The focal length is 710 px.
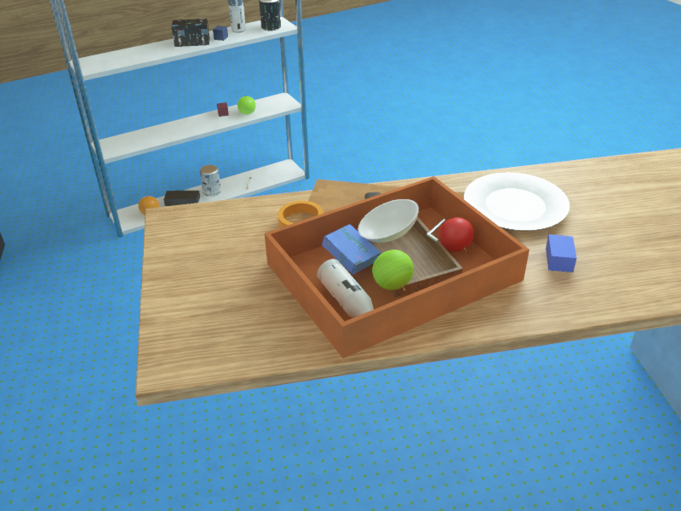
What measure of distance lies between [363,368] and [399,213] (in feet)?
1.153

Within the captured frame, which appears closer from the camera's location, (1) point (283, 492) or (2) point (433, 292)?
(2) point (433, 292)

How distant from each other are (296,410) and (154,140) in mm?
1183

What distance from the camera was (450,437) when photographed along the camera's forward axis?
6.375 feet

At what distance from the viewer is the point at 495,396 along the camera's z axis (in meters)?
2.055

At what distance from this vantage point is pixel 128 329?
90.47 inches

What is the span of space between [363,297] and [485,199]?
47.1cm

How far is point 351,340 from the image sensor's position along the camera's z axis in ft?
3.887

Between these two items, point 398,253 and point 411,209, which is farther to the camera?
point 411,209

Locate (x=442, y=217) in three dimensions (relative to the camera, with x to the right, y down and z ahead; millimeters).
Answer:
(218, -81, 1516)

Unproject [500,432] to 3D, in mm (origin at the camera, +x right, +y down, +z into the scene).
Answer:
(444, 489, 1954)

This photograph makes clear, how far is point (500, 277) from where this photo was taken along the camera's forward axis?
51.53 inches

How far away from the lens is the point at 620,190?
1.596 m

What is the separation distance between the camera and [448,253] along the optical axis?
1.379 metres

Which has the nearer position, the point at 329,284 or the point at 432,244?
the point at 329,284

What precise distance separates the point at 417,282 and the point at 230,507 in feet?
2.823

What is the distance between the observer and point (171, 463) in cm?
188.8

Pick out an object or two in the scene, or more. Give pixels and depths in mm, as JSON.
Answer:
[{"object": "block", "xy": [561, 253], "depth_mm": 1361}, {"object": "bottle", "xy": [344, 288], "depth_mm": 1262}, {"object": "bowl", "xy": [389, 221], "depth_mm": 1412}, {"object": "box", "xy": [351, 249], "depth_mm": 1333}]
